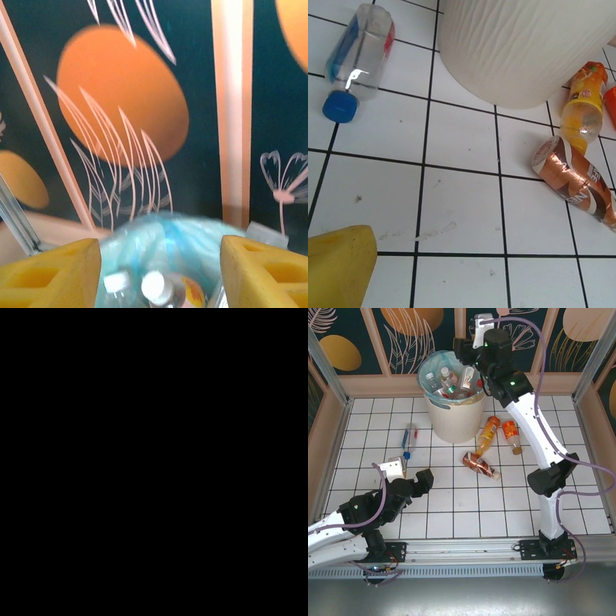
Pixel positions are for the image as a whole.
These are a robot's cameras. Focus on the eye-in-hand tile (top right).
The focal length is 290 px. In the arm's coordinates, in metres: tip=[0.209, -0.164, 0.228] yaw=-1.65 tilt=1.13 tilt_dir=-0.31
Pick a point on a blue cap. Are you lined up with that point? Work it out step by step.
Blue cap: at (340, 107)
Where the gripper would land if lowered vertically: (396, 301)
Gap right in the picture ≈ -0.095 m
Gap up in the picture ≈ 0.166 m
Picture right, in the arm's axes = (cos(yaw), sin(yaw)) = (cos(-1.65), sin(-1.65)) = (-0.079, -0.997)
Picture up, in the arm's axes = (-sin(yaw), cos(yaw)) = (0.997, -0.079)
Move = gap right · picture right + gap up · picture up = -0.095 · (-0.079, -0.997) + 0.166 · (0.997, -0.079) = (0.173, 0.082) m
Target = tip + move = (0.209, -0.164) + (0.173, 0.082) = (0.382, -0.082) m
Distance to move = √(0.173² + 0.082²) = 0.191 m
Lined up (within 0.02 m)? 0.191 ≥ 0.02, so no
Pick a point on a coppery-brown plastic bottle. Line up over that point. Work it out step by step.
Coppery-brown plastic bottle: at (581, 185)
Where the gripper would land if lowered vertically: (396, 301)
Gap right in the picture ≈ 0.191 m
Gap up in the picture ≈ 0.131 m
Picture right, in the arm's axes = (cos(yaw), sin(yaw)) = (cos(-1.65), sin(-1.65)) = (-0.079, -0.997)
Picture up, in the arm's axes = (-sin(yaw), cos(yaw)) = (0.997, -0.079)
Move = gap right · picture right + gap up · picture up = 0.191 · (-0.079, -0.997) + 0.131 · (0.997, -0.079) = (0.116, -0.201) m
Target = tip + move = (0.209, -0.164) + (0.116, -0.201) = (0.325, -0.365) m
Distance to move = √(0.116² + (-0.201)²) = 0.232 m
Lined up already (within 0.02 m)? 0.232 ≥ 0.02, so no
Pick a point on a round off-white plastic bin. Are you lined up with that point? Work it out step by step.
Round off-white plastic bin: at (537, 26)
Where the gripper would land if lowered vertically: (396, 301)
Gap right in the picture ≈ 0.073 m
Gap up in the picture ≈ 0.251 m
Picture right, in the arm's axes = (cos(yaw), sin(yaw)) = (cos(-1.65), sin(-1.65)) = (-0.079, -0.997)
Picture up, in the arm's axes = (-sin(yaw), cos(yaw)) = (0.997, -0.079)
Move = gap right · picture right + gap up · picture up = 0.073 · (-0.079, -0.997) + 0.251 · (0.997, -0.079) = (0.244, -0.093) m
Target = tip + move = (0.209, -0.164) + (0.244, -0.093) = (0.453, -0.257) m
Distance to move = √(0.244² + (-0.093)²) = 0.261 m
Lined up (within 0.02 m)? 0.261 ≥ 0.02, so no
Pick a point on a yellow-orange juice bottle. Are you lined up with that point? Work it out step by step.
Yellow-orange juice bottle: at (583, 105)
Where the gripper would land if lowered vertically: (396, 301)
Gap right in the picture ≈ 0.218 m
Gap up in the picture ≈ 0.268 m
Picture right, in the arm's axes = (cos(yaw), sin(yaw)) = (cos(-1.65), sin(-1.65)) = (-0.079, -0.997)
Picture up, in the arm's axes = (-sin(yaw), cos(yaw)) = (0.997, -0.079)
Move = gap right · picture right + gap up · picture up = 0.218 · (-0.079, -0.997) + 0.268 · (0.997, -0.079) = (0.250, -0.239) m
Target = tip + move = (0.209, -0.164) + (0.250, -0.239) = (0.459, -0.403) m
Distance to move = √(0.250² + (-0.239)²) = 0.346 m
Lined up (within 0.02 m)? 0.346 ≥ 0.02, so no
